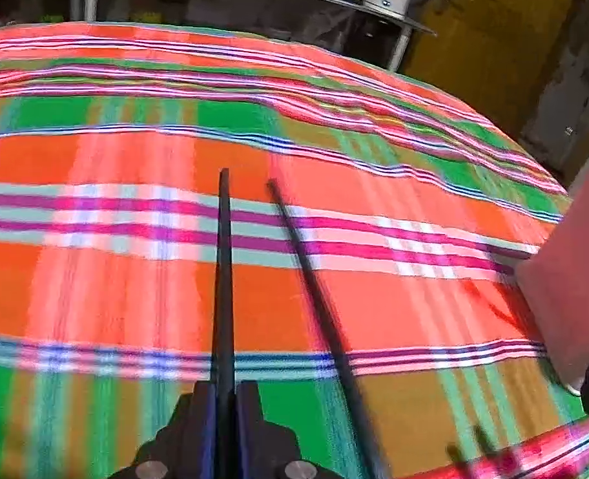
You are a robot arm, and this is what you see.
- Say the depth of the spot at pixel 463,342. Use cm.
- 17.6 cm
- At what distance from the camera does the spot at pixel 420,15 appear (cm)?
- 125.6 cm
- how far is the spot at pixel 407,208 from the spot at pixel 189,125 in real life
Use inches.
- 5.5 in
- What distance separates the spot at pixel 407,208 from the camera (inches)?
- 9.4 in
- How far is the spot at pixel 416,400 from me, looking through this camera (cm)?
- 14.4 cm
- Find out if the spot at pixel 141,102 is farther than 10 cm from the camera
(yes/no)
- yes
